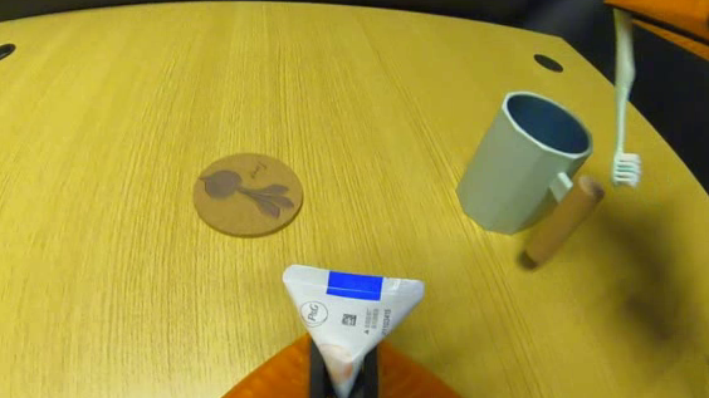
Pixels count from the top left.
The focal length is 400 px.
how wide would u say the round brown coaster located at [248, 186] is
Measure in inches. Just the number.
3.2

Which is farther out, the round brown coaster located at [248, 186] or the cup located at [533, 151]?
round brown coaster

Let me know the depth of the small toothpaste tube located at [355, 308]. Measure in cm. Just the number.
13.5

